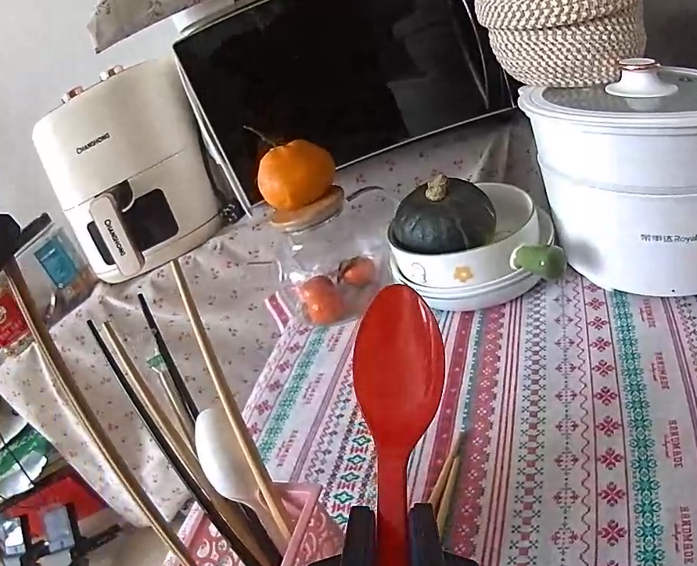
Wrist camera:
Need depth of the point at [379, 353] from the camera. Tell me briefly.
The point at [379, 353] appears at a camera distance of 13.6 cm.
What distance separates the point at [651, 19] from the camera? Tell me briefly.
The point at [651, 19] has a depth from the camera of 52.0 cm.
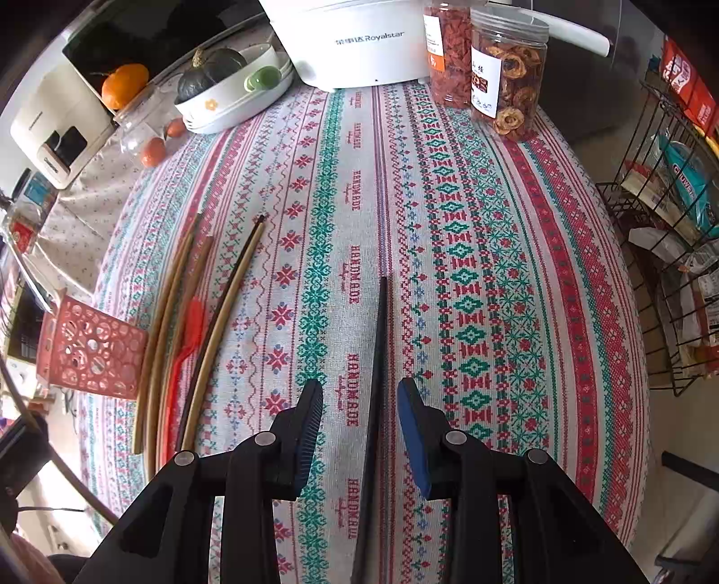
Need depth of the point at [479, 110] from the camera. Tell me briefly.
The point at [479, 110] appears at a camera distance of 16.7 cm.
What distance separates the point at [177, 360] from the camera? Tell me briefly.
The point at [177, 360] has a depth from the camera of 17.5 cm.
